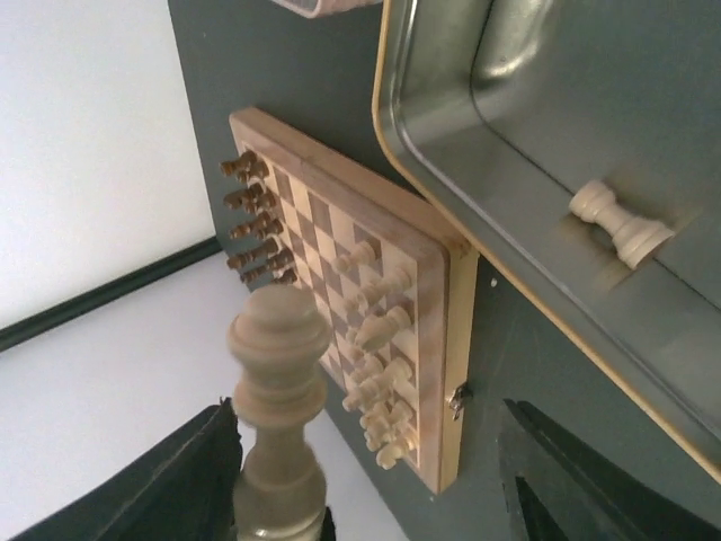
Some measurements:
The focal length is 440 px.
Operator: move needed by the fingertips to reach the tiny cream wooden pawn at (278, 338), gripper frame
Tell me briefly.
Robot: Estimate: 1.4 cm left, 3.5 cm up and 1.8 cm back.
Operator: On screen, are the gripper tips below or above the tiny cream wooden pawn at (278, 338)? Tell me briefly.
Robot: The gripper tips appear below the tiny cream wooden pawn at (278, 338) in the image.
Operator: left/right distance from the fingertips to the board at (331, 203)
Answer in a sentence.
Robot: That's 2.4 cm left.
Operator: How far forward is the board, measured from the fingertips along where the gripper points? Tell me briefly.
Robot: Roughly 22.4 cm ahead of the tips.
